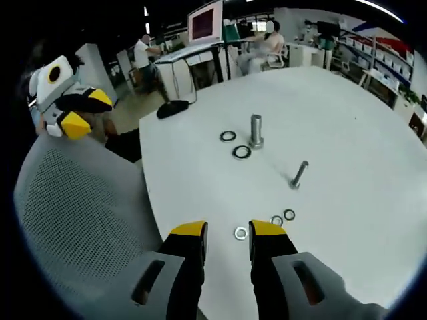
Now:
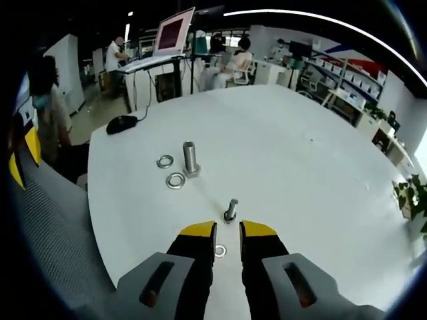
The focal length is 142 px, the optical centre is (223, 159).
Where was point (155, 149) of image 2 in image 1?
[214, 126]
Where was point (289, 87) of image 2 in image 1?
[324, 67]
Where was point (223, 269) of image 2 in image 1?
[291, 234]
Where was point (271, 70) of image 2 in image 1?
[303, 52]
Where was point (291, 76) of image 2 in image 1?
[324, 57]
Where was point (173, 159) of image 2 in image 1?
[235, 134]
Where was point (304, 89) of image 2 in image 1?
[338, 69]
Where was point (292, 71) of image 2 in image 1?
[325, 52]
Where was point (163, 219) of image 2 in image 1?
[232, 188]
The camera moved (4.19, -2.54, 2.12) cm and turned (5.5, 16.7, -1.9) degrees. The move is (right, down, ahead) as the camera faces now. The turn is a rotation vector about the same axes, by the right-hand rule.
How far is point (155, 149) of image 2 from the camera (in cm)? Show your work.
Same point in image 1: (214, 126)
Lens distortion: too large to triangulate
Depth by eye ~ 29.8 cm
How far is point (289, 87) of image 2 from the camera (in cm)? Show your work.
Same point in image 1: (324, 67)
Lens distortion: too large to triangulate
Depth by eye ~ 315.9 cm
